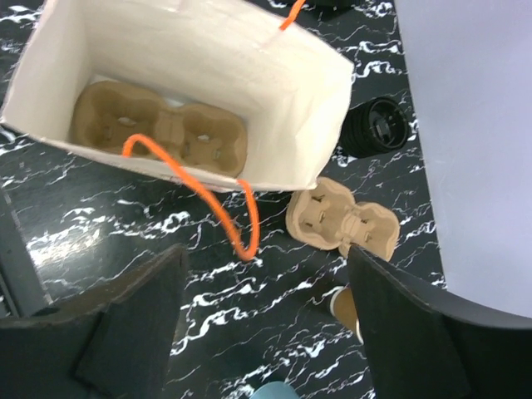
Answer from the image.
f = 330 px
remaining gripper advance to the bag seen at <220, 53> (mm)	223
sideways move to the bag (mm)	43 left
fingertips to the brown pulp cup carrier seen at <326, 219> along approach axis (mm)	251
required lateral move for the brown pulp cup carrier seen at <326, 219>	right
